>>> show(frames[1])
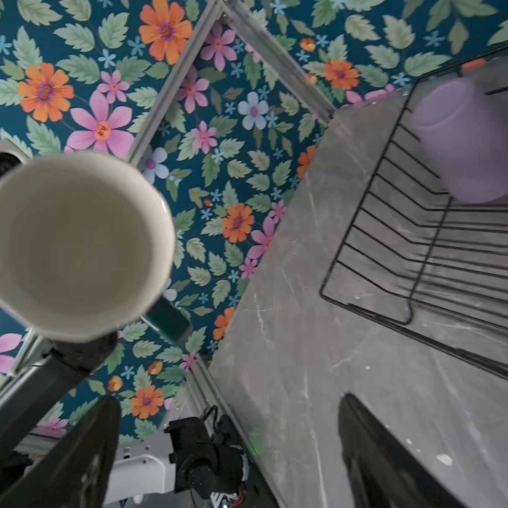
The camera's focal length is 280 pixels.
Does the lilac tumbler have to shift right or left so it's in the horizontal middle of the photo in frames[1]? left
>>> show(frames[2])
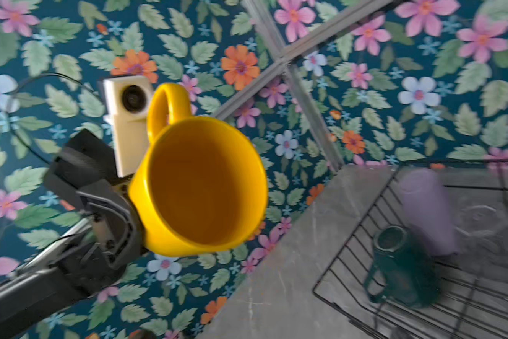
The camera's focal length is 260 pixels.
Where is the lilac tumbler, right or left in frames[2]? right
